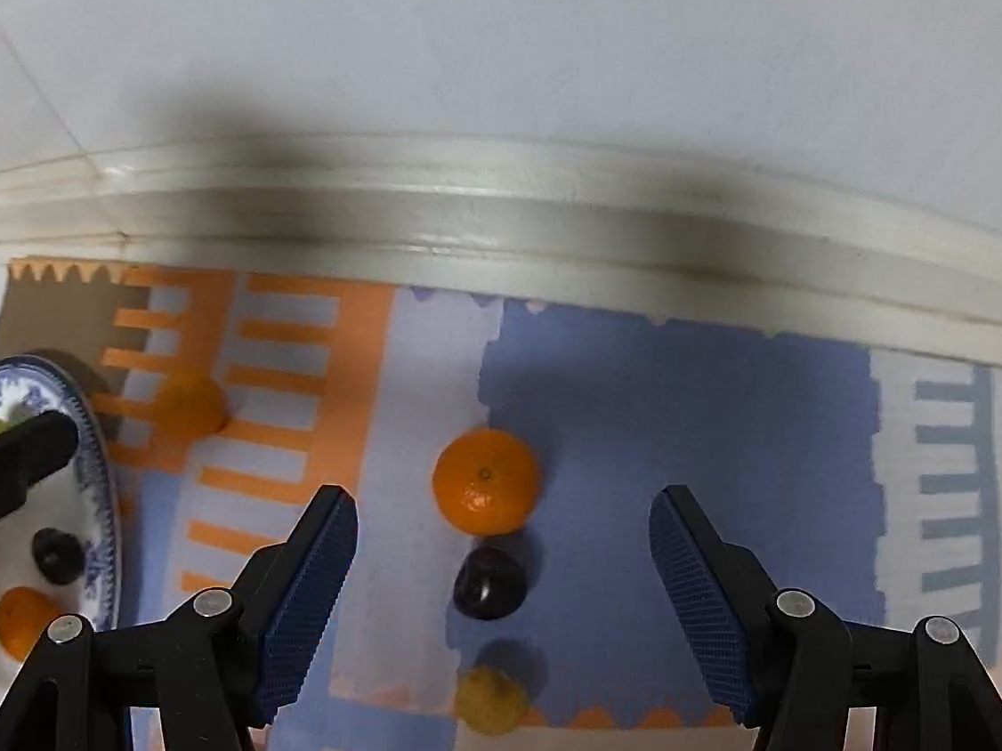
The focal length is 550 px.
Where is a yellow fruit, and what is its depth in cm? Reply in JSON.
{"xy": [492, 703], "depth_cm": 16.0}
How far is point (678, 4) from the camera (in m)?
0.146
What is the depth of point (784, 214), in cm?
21.7
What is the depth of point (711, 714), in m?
0.172
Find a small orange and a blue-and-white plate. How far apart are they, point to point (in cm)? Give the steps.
Small orange: at (487, 470), depth ≈ 18.6 cm
Blue-and-white plate: at (61, 494), depth ≈ 20.2 cm
Difference in the image plane ≈ 21.9 cm
Depth difference = 20.2 − 18.6 = 1.6 cm
Distance = √(difference in the image plane² + depth difference²) = √(21.9² + 1.6²) = 22.0 cm
